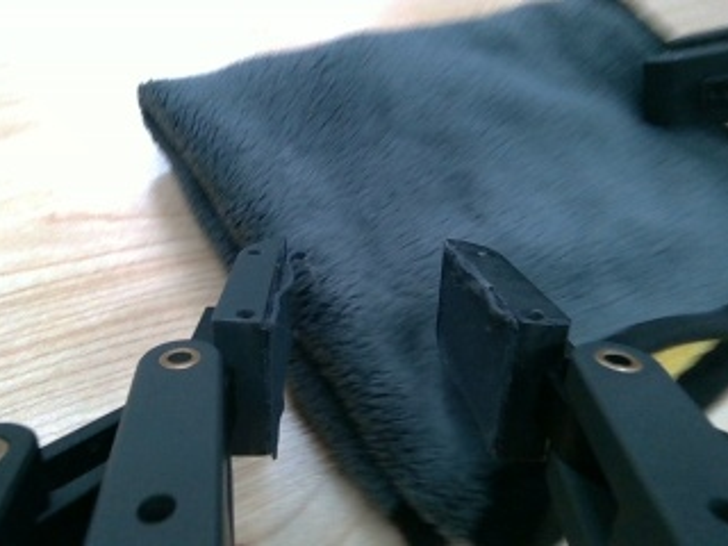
depth of the point at (513, 490) -> 0.090 meters
Depth estimate for the point at (549, 522), please. -> 0.090 meters
How far is the dark cloth at (469, 171) from where the picture was taken? -> 0.144 meters
Let me check the distance from the point at (476, 326) to the dark cloth at (469, 171). -> 0.070 meters
